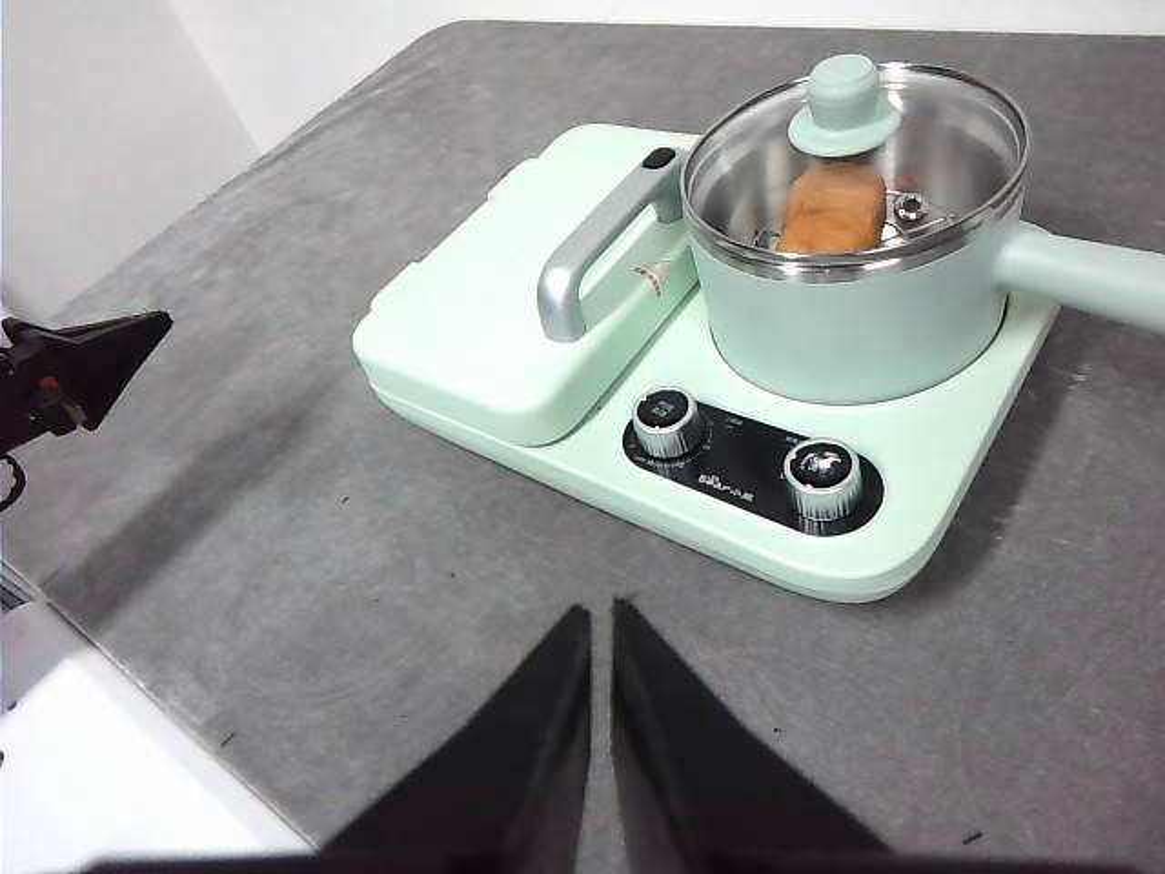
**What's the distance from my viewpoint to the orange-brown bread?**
14.9 inches.

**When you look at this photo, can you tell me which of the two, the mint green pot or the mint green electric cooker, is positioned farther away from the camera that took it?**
The mint green electric cooker.

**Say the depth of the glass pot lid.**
15.8 inches.

